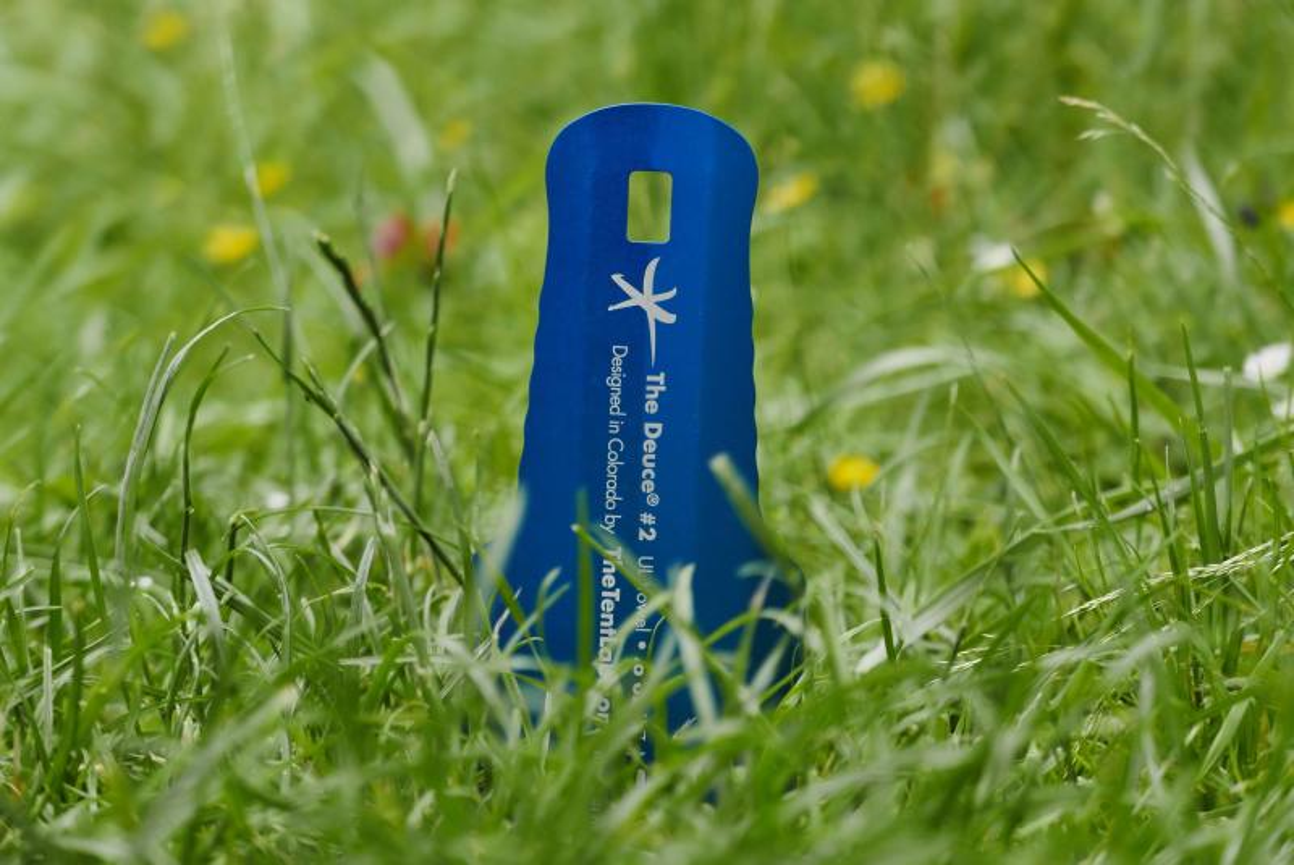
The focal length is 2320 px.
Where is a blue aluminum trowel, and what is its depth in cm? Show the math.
Pixel: (644, 405)
Endpoints: (644, 744), (649, 109)
Size in pixels = √((649 - 644)² + (744 - 109)²) = 635 px
Real size ≈ 14.2 cm
Depth = focal length × real size / size in pixels = 2320 × 14.2 / 635 = 51.9 cm
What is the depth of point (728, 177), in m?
0.518
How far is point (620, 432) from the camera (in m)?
0.520
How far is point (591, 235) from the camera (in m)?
0.518
